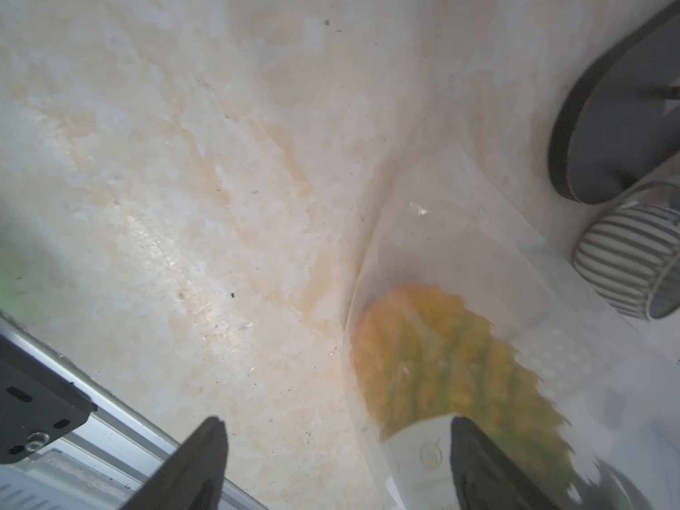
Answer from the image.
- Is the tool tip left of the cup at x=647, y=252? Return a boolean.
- True
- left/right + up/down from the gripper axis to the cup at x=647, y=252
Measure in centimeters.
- Right by 28.3 cm, then down by 3.1 cm
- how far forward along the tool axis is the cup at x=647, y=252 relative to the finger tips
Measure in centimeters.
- About 17.6 cm
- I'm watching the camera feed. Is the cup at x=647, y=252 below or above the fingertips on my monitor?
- Above
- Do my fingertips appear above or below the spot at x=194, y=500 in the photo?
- Above
